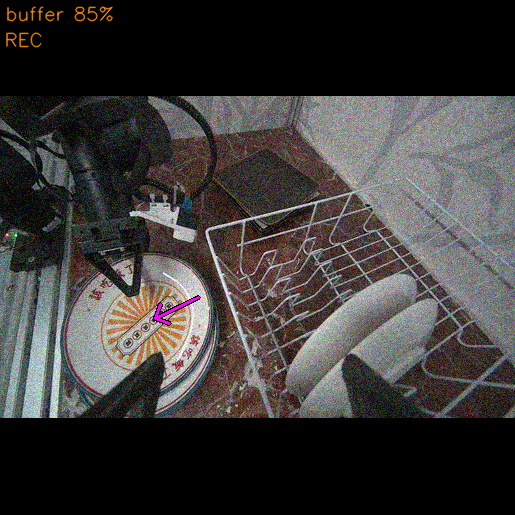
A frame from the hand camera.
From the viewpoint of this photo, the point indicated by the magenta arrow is 29.2 centimeters away.
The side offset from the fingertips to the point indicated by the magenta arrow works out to 15.0 centimeters left.
